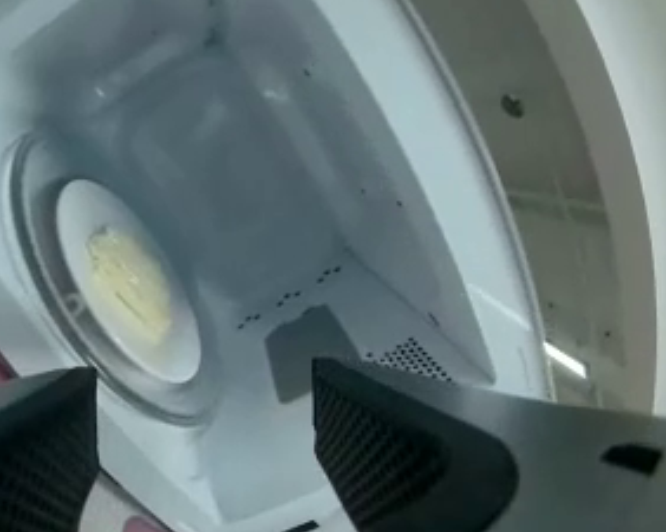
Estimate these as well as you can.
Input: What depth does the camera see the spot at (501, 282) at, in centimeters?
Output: about 18 cm
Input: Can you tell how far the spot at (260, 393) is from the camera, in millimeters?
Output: about 279 mm
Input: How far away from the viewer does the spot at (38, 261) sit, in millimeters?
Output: about 132 mm
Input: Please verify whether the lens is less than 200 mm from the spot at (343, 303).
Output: no
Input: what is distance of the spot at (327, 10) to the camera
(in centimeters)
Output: about 12 cm
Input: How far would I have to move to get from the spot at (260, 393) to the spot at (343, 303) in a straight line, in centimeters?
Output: about 11 cm
